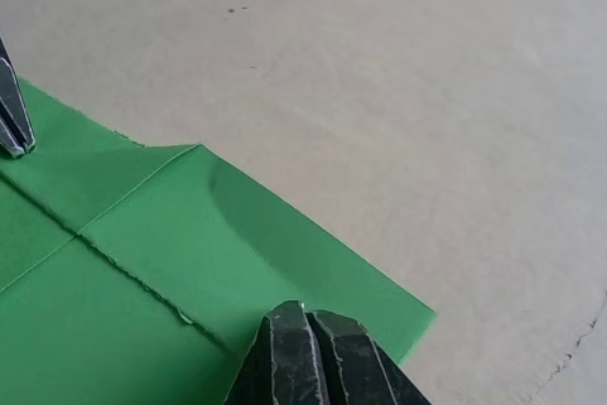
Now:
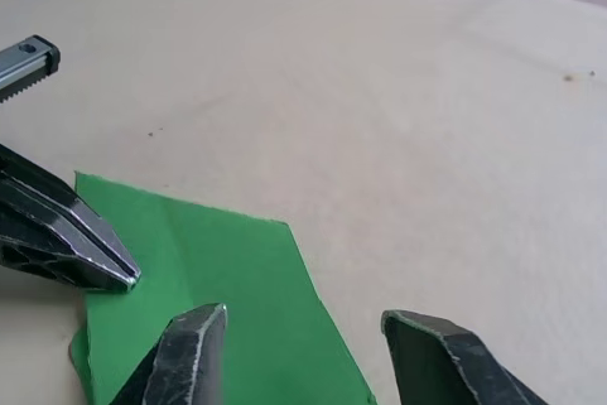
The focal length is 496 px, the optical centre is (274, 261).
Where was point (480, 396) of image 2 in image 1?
on the gripper
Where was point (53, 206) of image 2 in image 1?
moved
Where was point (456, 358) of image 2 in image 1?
on the gripper
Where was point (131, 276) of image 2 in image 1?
moved
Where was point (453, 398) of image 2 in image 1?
on the gripper
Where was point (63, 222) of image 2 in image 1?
moved
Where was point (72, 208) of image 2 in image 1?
moved
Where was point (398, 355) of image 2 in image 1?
on the gripper
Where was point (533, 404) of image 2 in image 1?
on the gripper
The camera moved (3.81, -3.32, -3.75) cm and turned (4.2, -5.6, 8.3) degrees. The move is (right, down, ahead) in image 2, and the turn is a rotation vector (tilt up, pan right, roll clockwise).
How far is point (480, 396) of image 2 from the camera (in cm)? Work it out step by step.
Match in image 1: it moves with the camera, so can't triangulate
Depth ~ 6.6 cm
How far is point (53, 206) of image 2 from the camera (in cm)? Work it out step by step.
Match in image 1: it moved, so can't triangulate
Depth ~ 16.2 cm
